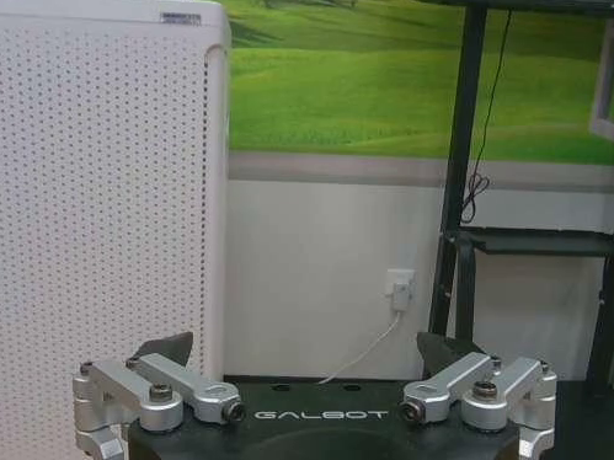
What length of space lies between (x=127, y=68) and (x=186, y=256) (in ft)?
1.171

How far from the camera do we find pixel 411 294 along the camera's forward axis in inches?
60.50

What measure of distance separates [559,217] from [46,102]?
1423 millimetres

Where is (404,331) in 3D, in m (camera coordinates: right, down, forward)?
(0.308, 0.325, 1.563)

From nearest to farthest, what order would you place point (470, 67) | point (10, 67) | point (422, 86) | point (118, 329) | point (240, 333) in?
point (10, 67) → point (118, 329) → point (470, 67) → point (422, 86) → point (240, 333)

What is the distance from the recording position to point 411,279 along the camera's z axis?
4.991 ft

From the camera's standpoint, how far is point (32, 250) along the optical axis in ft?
2.922

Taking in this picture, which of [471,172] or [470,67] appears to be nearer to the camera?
[470,67]

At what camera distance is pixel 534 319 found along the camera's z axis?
1.591 m

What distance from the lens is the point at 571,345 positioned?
162.0cm

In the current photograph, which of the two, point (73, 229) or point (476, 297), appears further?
point (476, 297)

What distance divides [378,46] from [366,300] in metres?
0.756

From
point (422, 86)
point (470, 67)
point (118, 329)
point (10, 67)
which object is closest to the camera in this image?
point (10, 67)

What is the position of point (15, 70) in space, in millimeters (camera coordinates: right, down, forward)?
(-512, -280, 819)

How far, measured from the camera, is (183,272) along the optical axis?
92.4cm

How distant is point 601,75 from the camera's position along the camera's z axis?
4.686ft

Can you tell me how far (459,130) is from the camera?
1297 millimetres

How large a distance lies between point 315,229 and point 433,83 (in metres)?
0.540

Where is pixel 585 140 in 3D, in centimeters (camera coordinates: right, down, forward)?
(82.0, -26.3, 146.9)

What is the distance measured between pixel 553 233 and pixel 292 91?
85.2 centimetres

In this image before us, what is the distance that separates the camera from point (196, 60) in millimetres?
848

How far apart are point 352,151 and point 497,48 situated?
496 mm

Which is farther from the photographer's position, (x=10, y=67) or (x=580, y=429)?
(x=580, y=429)
